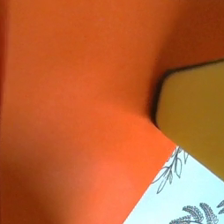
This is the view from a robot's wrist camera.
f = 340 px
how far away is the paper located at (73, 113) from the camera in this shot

Roughly 82 mm from the viewpoint.

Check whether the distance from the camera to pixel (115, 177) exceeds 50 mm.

Yes

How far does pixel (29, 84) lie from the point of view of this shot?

It's about 73 mm away.

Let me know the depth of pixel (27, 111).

That's 74 mm.

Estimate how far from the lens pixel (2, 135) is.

Approximately 71 mm.

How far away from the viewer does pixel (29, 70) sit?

72 mm, roughly.

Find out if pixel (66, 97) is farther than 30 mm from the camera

Yes

